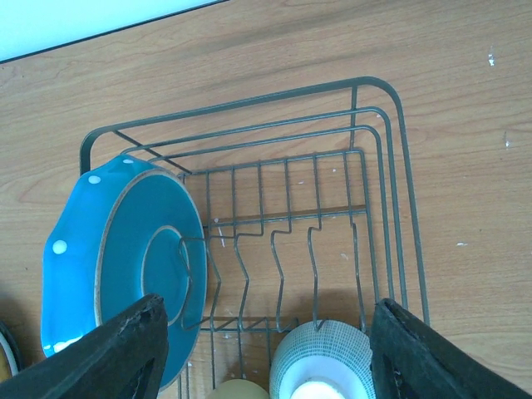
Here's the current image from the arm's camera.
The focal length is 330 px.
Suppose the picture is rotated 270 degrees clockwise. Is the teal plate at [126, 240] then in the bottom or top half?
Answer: bottom
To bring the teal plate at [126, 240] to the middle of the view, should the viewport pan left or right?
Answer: left
